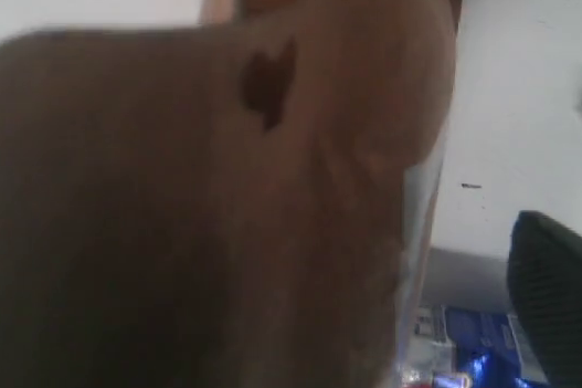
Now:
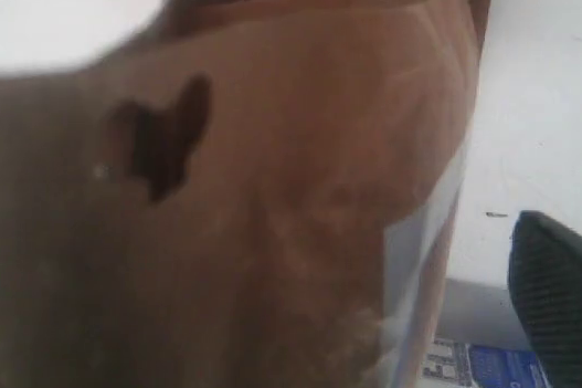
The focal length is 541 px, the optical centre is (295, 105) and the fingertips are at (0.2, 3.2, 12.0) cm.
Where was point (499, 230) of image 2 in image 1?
[473, 201]
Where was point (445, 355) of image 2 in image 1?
[423, 315]
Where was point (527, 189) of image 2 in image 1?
[498, 163]
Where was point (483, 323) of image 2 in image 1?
[458, 287]
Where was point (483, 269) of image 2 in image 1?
[458, 236]
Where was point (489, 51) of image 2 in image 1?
[464, 34]
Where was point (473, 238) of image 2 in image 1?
[451, 207]
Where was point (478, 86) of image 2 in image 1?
[455, 66]
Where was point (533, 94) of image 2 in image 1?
[504, 73]
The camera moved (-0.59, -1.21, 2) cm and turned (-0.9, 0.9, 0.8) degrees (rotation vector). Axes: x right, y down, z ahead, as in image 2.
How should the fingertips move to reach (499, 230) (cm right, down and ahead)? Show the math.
Same point in image 1: (473, 201)
Lens distortion: small
With the camera's turn undone = (473, 201) rotated by (0.9, -0.9, -0.8) degrees = (464, 189)
Disparity in y = 189 - 230 = -41 px
Pixels from centre = 189 - 105 = 84 px
Depth = (focal length × move down - pixels from centre × move ahead) / disparity = (541 × (-1.21) - 84 × 2) / (-41) = (-654.61 - 168) / (-41) = -822.61 / (-41) = 20.1 cm
Right of the camera = (x - centre x) × depth / focal length = (499 - 295) × 20.1 / 541 = 7.6 cm
Down from the camera = (y - centre y) × depth / focal length = (230 - 105) × 20.1 / 541 = 4.6 cm
Offset = (right, down, depth) - fingertips = (7.6, 4.6, 20.1) - (0.2, 3.2, 12.0) = (7.4, 1.4, 8.1) cm
Between the fingers? no
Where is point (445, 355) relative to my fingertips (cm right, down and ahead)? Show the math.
Same point in image 1: (423, 315)
Lens distortion: small
With the camera's turn undone = (423, 315) rotated by (0.9, -0.9, -0.8) degrees = (416, 303)
Disparity in y = 303 - 355 = -52 px
Pixels from centre = 303 - 105 = 198 px
Depth = (focal length × move down - pixels from centre × move ahead) / disparity = (541 × (-1.21) - 198 × 2) / (-52) = (-654.61 - 396) / (-52) = -1050.61 / (-52) = 20.2 cm
Right of the camera ≈ 5.5 cm
Down from the camera ≈ 9.2 cm
Offset = (right, down, depth) - fingertips = (5.5, 9.2, 20.2) - (0.2, 3.2, 12.0) = (5.3, 6.0, 8.2) cm
Between the fingers? no
